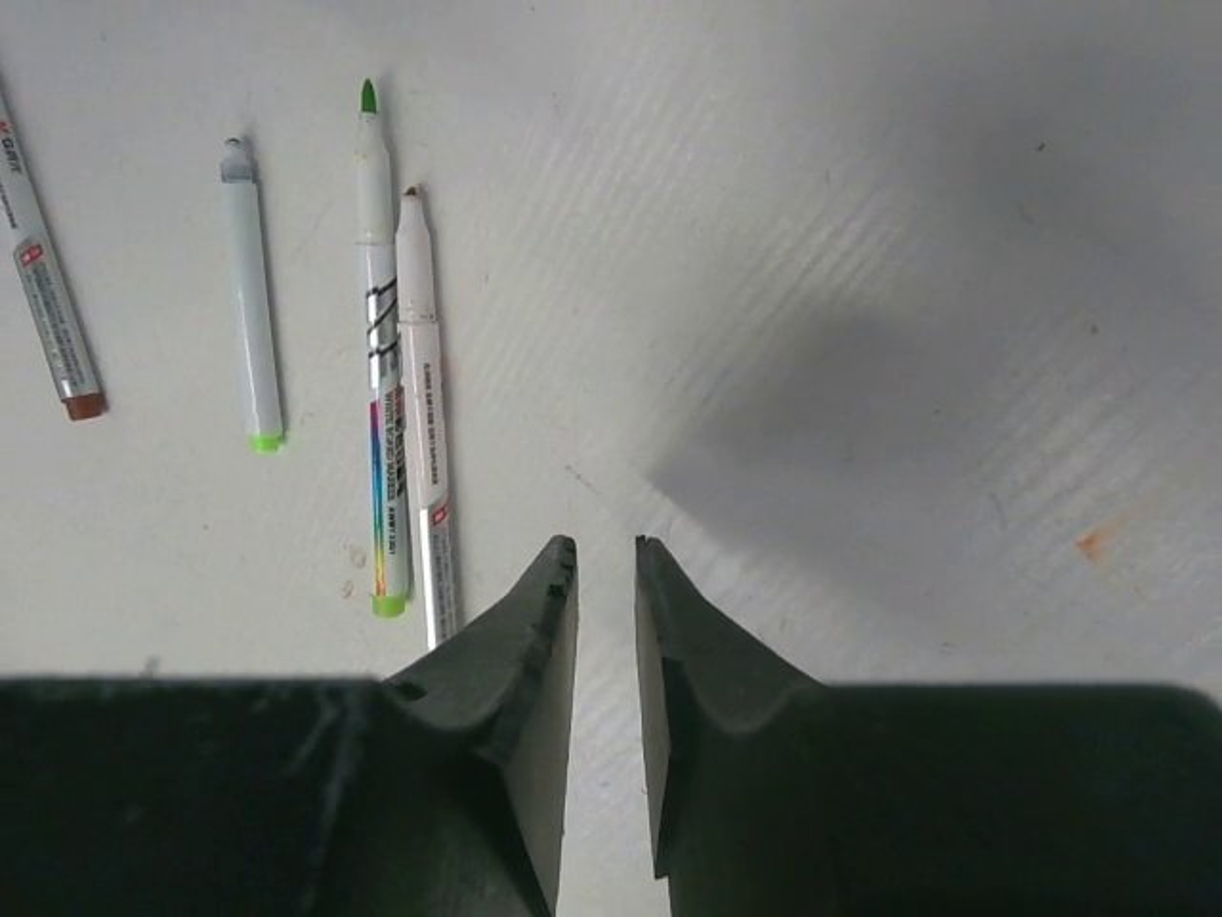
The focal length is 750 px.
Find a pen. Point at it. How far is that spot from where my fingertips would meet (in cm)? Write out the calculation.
Where the fingertips would meet: pixel (606, 552), depth ≈ 14.9 cm
Pen: pixel (375, 199), depth ≈ 17.8 cm
Ahead = object depth − fingertip depth = 17.8 − 14.9 = 2.9 cm
Right of the fingertips ≈ -5.6 cm
Down from the fingertips ≈ -8.1 cm
Total distance = √(ahead² + right² + down²) = √(2.9² + (-5.6)² + (-8.1)²) = 10.3 cm
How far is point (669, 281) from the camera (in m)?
0.16
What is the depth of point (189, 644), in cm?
25.8
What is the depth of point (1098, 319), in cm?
13.1
